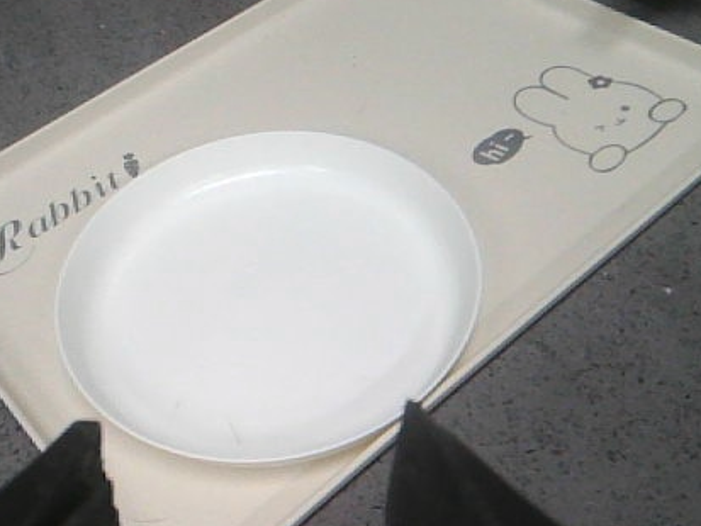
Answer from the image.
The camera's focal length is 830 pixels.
The real-world width of the white plate is close to 18.2 cm.
